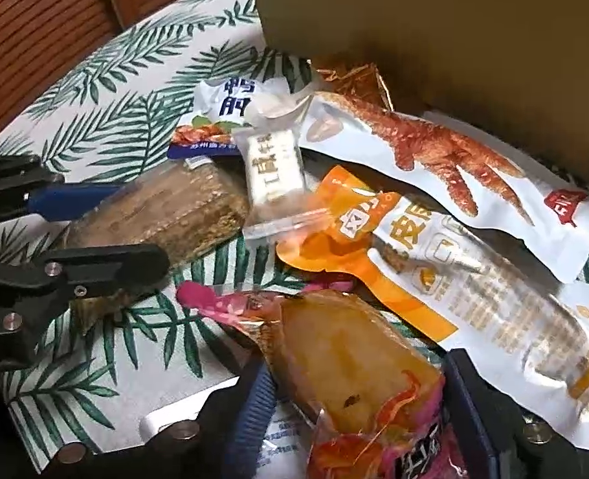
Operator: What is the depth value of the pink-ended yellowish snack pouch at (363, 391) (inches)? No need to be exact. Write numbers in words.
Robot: Three inches
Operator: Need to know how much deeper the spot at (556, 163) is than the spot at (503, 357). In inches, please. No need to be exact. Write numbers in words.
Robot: Two inches
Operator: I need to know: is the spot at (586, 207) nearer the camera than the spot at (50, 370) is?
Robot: Yes
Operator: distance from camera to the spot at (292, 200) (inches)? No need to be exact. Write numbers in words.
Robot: Six inches
